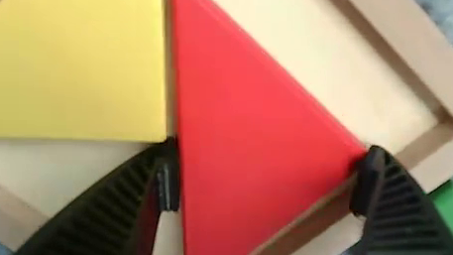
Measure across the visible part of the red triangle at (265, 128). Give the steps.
Actual size ~ 4.0 cm
Edges: (178, 133), (341, 125)
Apparent size = sqrt((341 - 178)**2 + (133 - 125)**2) = 163 px
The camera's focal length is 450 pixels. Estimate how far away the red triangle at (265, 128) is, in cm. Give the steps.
Distance from the camera = focal length * actual size / apparent size = 450 * 4.0 / 163 = 11.0 cm
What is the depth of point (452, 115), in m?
0.108
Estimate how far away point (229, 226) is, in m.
0.120
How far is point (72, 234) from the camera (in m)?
0.086
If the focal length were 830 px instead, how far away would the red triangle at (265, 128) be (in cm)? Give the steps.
Distance from the camera = focal length * actual size / apparent size = 830 * 4.0 / 163 = 20.4 cm
